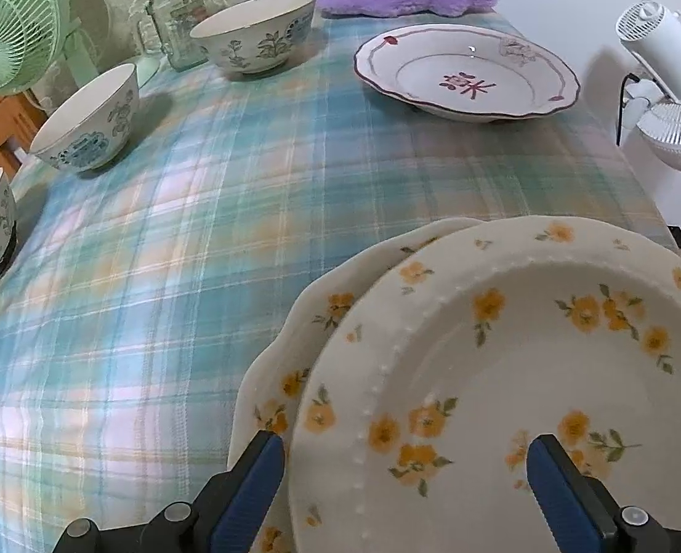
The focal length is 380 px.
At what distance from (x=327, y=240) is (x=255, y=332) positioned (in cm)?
6.3

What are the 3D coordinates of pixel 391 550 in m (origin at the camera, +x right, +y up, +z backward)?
(0.013, -0.087, -0.098)

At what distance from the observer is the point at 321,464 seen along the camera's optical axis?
0.112 meters

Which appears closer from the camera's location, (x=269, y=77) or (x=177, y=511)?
(x=177, y=511)

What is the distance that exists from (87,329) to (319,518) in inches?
7.84

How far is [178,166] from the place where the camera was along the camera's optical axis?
0.904 ft

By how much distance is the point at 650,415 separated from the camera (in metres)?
0.109

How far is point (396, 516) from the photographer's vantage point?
0.352 ft

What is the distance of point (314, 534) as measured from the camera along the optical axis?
3.91 inches

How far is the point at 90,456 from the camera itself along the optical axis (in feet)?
0.535

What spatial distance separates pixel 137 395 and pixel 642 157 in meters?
1.026

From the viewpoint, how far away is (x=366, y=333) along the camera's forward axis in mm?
134

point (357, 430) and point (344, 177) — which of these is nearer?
point (357, 430)

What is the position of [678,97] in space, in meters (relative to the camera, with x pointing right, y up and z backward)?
(0.462, 0.294, -0.339)

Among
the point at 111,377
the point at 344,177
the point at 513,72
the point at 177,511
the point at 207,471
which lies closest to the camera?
the point at 177,511

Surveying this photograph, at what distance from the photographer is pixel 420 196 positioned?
21.6 cm

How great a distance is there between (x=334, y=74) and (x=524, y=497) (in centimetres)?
34.7

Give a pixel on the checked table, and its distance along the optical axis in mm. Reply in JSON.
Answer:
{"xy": [215, 225], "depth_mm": 231}
